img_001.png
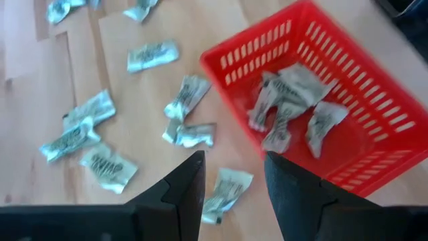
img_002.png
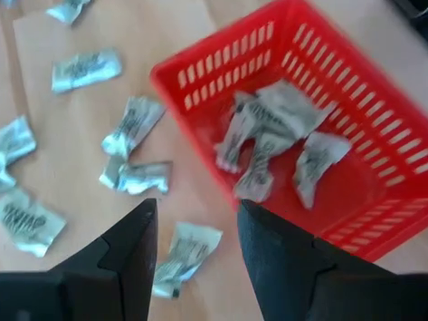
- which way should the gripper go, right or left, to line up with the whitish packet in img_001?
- right
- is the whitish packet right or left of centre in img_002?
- right
